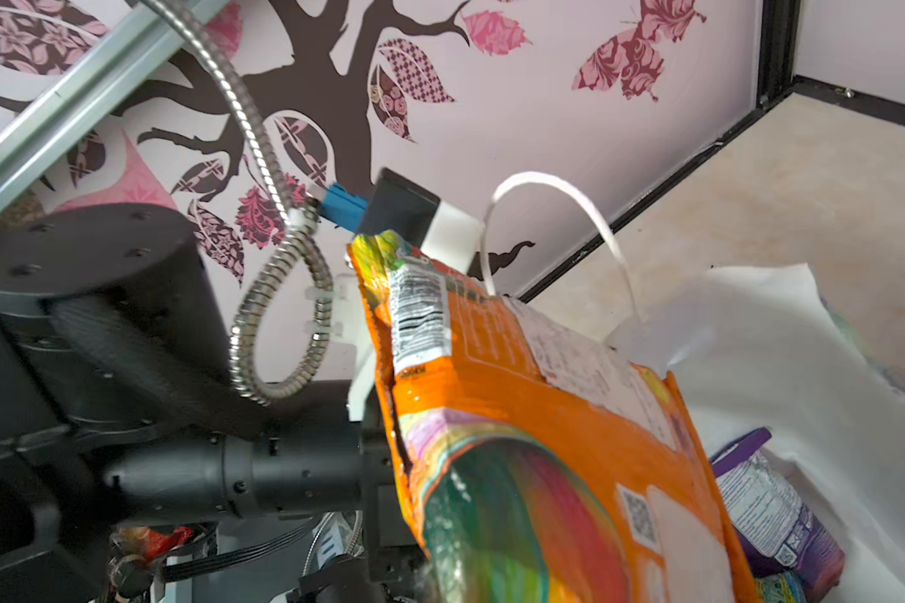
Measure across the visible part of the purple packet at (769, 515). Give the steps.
Physical size ≈ 12.5 cm
Edge pixels: (727, 445), (820, 599)
Size in the image = √((820 - 727)² + (599 - 445)²) = 180 px
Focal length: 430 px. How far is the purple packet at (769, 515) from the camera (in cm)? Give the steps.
Depth = focal length · physical size / size in the image = 430 · 12.5 / 180 = 29.9 cm
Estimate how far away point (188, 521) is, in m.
0.18
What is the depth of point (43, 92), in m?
0.33
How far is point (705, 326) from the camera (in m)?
0.23
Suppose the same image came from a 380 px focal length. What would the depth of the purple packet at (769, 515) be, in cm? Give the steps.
Depth = focal length · physical size / size in the image = 380 · 12.5 / 180 = 26.4 cm
